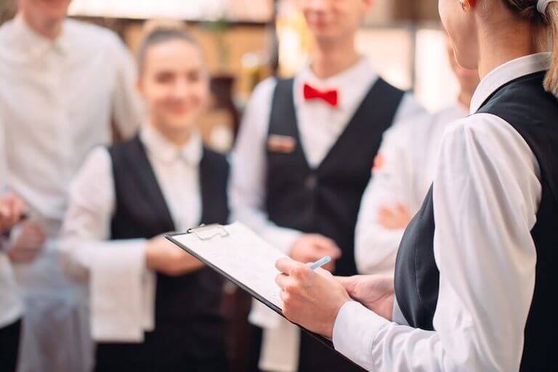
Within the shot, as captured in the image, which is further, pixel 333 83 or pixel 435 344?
pixel 333 83

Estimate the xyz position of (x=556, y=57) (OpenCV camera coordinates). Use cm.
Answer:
(37, -17, 97)

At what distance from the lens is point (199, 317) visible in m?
2.19

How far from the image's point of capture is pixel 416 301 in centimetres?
103

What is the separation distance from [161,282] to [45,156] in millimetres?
519

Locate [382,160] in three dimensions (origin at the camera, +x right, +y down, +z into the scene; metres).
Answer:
(0.28, -0.07, 1.97)

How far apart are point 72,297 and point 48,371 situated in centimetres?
24

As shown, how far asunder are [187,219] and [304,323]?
114cm

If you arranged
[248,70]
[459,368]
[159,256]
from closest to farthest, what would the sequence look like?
[459,368] → [159,256] → [248,70]

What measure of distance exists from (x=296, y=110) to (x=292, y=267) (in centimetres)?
123

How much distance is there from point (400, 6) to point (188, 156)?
11.3 ft

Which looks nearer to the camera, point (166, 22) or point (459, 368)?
point (459, 368)

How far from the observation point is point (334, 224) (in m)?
2.16

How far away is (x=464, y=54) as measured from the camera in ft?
3.47

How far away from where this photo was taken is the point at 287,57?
4230mm

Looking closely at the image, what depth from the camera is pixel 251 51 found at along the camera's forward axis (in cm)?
461

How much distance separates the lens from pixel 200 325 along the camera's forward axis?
2.19m

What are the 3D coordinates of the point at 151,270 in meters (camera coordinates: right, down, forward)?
(-0.37, 0.25, 2.15)

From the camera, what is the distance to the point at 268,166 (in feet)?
7.45

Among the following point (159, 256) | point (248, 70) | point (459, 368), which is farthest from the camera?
point (248, 70)

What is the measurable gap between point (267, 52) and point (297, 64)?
24 centimetres

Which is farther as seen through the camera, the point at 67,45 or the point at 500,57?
the point at 67,45

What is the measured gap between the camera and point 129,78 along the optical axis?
8.07ft
